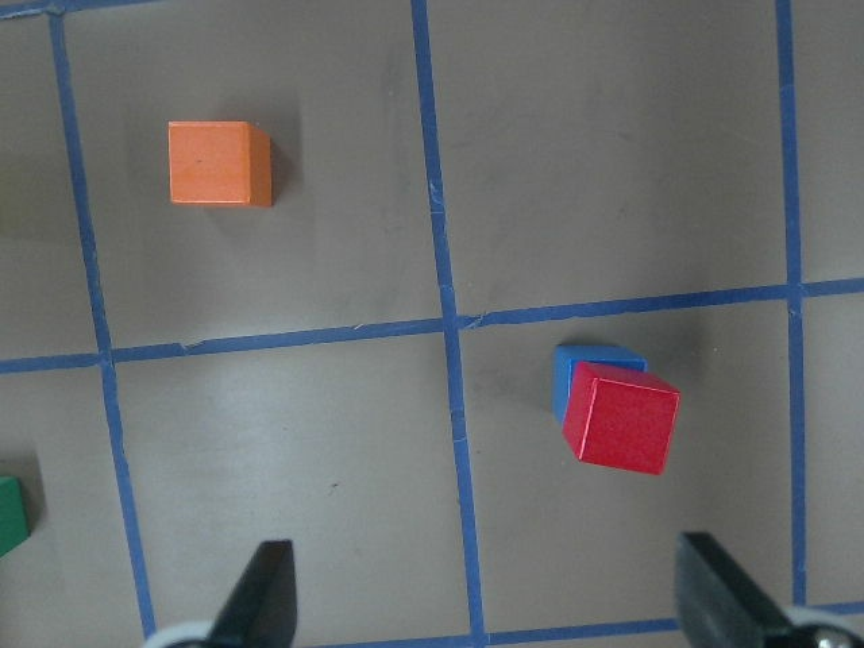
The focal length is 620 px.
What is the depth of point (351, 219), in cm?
42.9
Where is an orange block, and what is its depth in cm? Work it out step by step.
Position in the image: (220, 158)
Edge pixels: (170, 164), (270, 164)
Size in pixels = 270 - 170 = 100 px
True size ≈ 6.2 cm
Distance from the camera = focal length * true size / size in pixels = 620 * 6.2 / 100 = 38.4 cm
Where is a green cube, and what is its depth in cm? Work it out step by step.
Position in the image: (14, 523)
Edge pixels: (14, 478), (14, 547)
Size in pixels = 547 - 478 = 69 px
True size ≈ 4.8 cm
Distance from the camera = focal length * true size / size in pixels = 620 * 4.8 / 69 = 43.1 cm
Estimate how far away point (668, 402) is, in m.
0.343
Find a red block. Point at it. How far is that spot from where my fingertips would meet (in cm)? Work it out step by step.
Where the fingertips would meet: pixel (482, 554), depth ≈ 16.0 cm
Red block: pixel (618, 421), depth ≈ 34.4 cm
Ahead = object depth - fingertip depth = 34.4 - 16.0 = 18.4 cm
Right of the fingertips ≈ 8.8 cm
Down from the fingertips ≈ -0.4 cm
Total distance = sqrt(ahead^2 + right^2 + down^2) = sqrt(18.4^2 + 8.8^2 + (-0.4)^2) = 20.4 cm
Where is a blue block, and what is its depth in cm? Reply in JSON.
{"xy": [569, 357], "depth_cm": 39.8}
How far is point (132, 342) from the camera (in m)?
0.442
